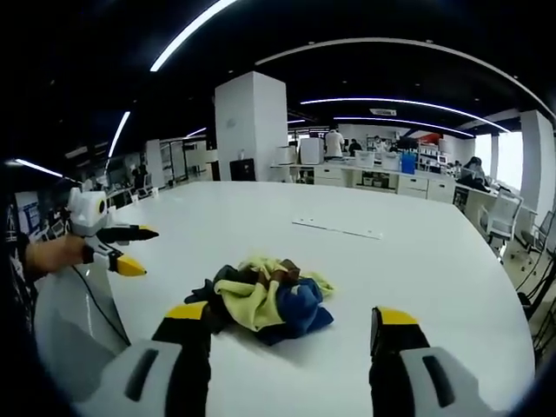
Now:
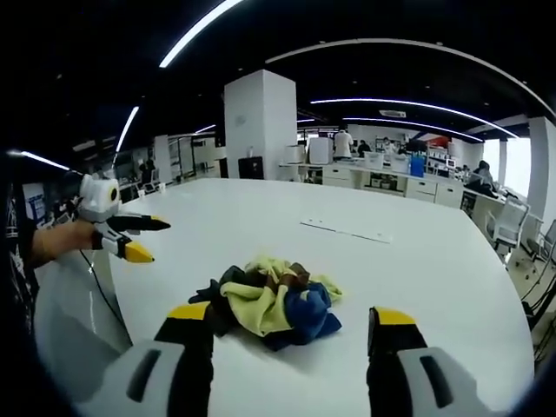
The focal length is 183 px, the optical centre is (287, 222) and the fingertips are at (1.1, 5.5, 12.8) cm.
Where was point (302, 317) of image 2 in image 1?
[294, 311]
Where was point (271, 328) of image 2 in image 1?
[264, 323]
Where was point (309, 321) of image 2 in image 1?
[300, 314]
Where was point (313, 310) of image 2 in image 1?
[304, 304]
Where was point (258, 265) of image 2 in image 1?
[250, 263]
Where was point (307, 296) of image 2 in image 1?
[298, 291]
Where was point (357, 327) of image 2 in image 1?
[350, 323]
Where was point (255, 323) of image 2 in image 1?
[249, 318]
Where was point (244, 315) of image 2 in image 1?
[238, 311]
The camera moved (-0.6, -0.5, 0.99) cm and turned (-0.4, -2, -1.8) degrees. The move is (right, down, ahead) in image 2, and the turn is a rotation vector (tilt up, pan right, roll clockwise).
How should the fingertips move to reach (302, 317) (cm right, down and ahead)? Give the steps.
In image 1: (294, 311)
Lens distortion: small
Corrected for the turn = (294, 311) rotated by (0.4, 2, 1.8) degrees = (298, 310)
Shift in y = 310 - 317 = -7 px, too small to triangulate
Depth ≈ 19.5 cm
Right of the camera ≈ 1.8 cm
Down from the camera ≈ 11.2 cm
From the fingertips = (right, down, depth) - fingertips = (1.8, 11.2, 19.5) - (1.1, 5.5, 12.8) = (0.7, 5.7, 6.7) cm
Would the fingertips close on that exact spot? no
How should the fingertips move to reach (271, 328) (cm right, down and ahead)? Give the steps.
In image 1: (264, 323)
Lens distortion: too large to triangulate
Depth ≈ 20.1 cm
Right of the camera ≈ -2.0 cm
Down from the camera ≈ 13.3 cm
From the fingertips = (right, down, depth) - fingertips = (-2.0, 13.3, 20.1) - (1.1, 5.5, 12.8) = (-3.1, 7.8, 7.3) cm
Would the fingertips close on that exact spot? no
